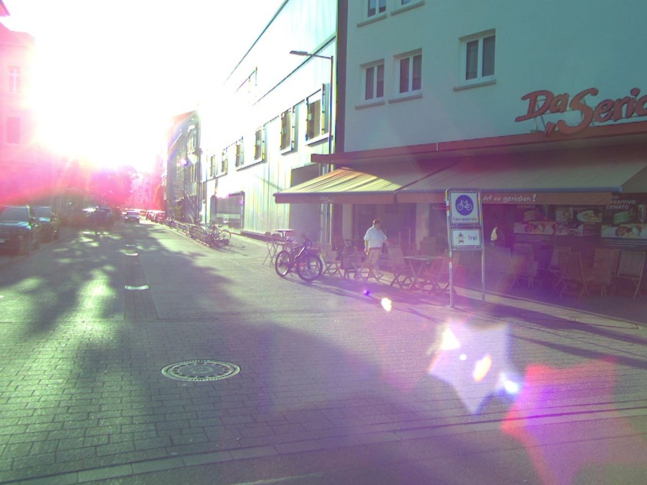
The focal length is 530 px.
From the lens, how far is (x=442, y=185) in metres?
12.5

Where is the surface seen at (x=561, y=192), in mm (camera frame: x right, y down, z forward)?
(4489, -931, 10536)

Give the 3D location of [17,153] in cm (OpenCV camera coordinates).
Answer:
(-2207, -613, 3631)

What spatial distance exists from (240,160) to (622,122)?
26565 millimetres

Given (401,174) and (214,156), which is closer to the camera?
(401,174)

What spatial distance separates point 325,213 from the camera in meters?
20.9

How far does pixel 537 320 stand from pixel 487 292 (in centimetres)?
299

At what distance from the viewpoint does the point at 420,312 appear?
30.0ft

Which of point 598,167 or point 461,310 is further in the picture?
point 598,167

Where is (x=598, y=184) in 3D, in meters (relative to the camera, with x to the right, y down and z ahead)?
(4.93, -1.03, 10.07)

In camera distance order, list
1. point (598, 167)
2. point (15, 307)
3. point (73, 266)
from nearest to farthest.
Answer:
point (15, 307), point (598, 167), point (73, 266)

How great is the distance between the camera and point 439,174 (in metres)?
13.9

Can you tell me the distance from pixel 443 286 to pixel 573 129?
14.3 feet

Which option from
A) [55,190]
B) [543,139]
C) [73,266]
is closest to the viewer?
[543,139]

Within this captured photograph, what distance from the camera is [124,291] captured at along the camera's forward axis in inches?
423

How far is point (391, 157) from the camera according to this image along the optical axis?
17087 mm

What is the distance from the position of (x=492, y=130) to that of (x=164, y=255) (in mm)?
12592

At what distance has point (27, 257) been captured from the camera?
55.1ft

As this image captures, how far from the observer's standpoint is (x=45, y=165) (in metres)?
47.4

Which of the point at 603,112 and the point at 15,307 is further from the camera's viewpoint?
the point at 603,112

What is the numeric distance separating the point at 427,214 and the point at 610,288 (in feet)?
18.7

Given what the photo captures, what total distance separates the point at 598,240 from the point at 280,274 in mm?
7778

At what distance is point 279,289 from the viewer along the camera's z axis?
11.6 m
